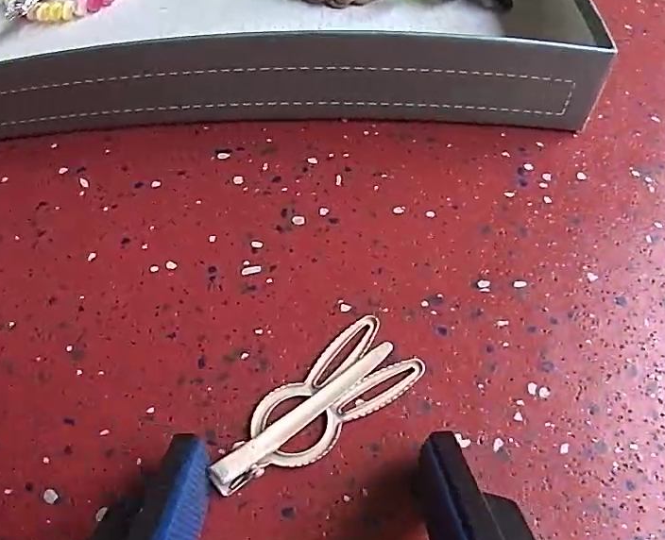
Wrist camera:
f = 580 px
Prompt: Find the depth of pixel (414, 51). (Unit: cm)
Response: 15.8

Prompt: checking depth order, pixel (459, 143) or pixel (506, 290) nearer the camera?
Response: pixel (506, 290)

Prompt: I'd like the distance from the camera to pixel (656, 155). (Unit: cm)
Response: 18.4

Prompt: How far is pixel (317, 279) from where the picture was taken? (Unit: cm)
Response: 15.2

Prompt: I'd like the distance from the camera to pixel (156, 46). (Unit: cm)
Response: 15.3

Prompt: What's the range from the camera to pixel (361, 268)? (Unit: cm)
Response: 15.4

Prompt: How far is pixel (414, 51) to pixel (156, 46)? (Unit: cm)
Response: 7.4

